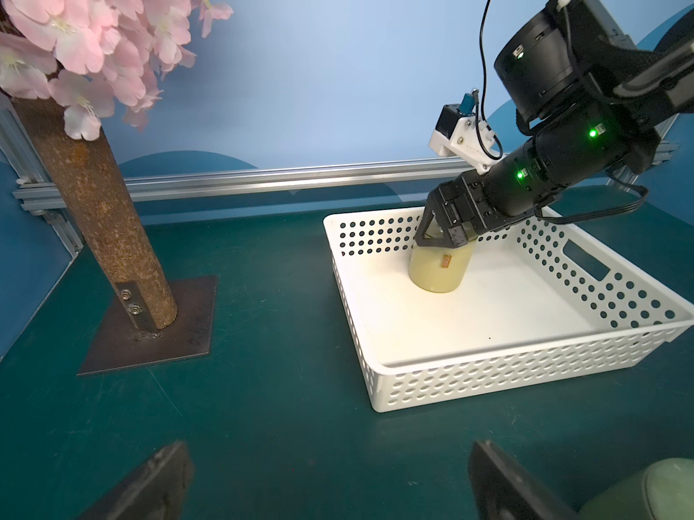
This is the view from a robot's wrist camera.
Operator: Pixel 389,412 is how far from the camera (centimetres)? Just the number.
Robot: 28.0
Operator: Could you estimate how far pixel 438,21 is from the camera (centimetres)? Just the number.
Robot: 49.0
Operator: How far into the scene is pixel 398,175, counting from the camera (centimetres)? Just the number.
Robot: 57.0
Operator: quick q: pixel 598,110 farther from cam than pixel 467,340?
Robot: Nope
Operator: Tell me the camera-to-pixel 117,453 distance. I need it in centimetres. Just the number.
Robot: 23.7
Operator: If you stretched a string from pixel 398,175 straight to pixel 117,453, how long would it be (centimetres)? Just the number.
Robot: 54.4
